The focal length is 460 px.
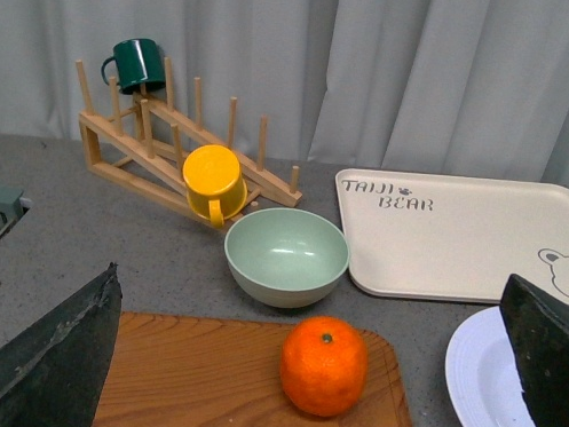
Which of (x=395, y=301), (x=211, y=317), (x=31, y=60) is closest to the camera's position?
(x=211, y=317)

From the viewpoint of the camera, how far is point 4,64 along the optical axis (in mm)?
712

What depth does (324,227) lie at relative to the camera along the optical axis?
538mm

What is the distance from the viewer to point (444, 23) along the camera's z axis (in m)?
0.632

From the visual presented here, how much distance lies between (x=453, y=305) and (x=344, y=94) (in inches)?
13.72

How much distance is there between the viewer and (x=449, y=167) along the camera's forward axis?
77.8 cm

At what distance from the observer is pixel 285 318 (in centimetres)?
48.1

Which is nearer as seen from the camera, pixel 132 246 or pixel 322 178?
pixel 132 246

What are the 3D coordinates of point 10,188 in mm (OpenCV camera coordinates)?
(-391, -36, 633)

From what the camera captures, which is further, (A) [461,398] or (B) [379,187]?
(B) [379,187]

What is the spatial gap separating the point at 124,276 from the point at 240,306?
14.1 cm

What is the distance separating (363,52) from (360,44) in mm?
14

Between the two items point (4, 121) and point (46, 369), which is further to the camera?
point (4, 121)

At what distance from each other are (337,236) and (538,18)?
430 mm

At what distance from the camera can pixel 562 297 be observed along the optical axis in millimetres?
548

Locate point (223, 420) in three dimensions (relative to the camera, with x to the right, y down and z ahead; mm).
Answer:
(-50, 170, 375)

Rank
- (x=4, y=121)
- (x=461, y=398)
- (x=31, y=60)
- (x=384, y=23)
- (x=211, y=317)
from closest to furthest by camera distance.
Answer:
1. (x=461, y=398)
2. (x=211, y=317)
3. (x=384, y=23)
4. (x=31, y=60)
5. (x=4, y=121)

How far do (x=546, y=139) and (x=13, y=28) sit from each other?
858 mm

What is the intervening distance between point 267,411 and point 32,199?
46.2 cm

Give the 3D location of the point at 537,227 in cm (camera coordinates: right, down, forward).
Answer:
(36.7, 2.0, 67.6)

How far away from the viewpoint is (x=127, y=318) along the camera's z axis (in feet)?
1.479

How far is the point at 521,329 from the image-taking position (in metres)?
0.094

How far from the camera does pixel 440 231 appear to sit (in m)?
0.641
